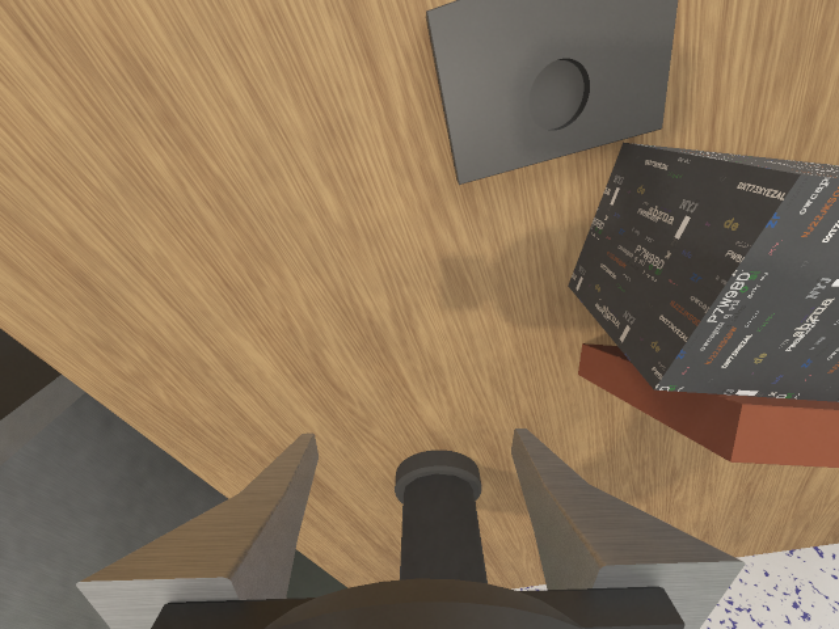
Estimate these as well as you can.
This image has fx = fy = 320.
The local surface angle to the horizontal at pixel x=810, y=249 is 0°.
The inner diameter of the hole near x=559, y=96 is 3 cm.
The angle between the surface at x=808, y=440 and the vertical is 64°.
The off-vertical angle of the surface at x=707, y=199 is 0°.
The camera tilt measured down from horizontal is 57°.
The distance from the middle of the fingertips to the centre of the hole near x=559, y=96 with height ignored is 12 cm.
